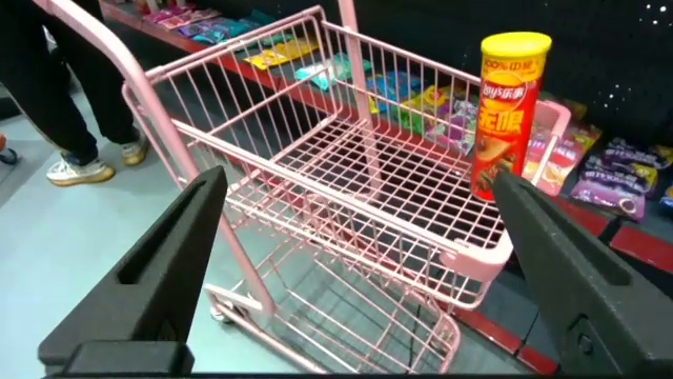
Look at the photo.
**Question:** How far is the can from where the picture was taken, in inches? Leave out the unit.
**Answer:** 15.6

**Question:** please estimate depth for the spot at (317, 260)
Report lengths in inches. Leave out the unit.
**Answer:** 43.9

